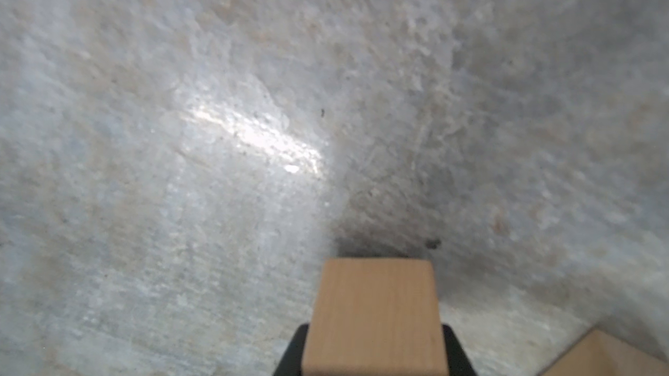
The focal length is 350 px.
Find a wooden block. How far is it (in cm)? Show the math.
Location: (375, 355)
Endpoints: (304, 350), (446, 358)
Apparent size = √((446 − 304)² + (358 − 350)²) = 142 px
True size ≈ 2.9 cm
Distance from the camera = focal length × true size ÷ apparent size = 350 × 2.9 ÷ 142 = 7.1 cm
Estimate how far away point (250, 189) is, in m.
0.095
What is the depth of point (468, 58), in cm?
7.6
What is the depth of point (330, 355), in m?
0.073
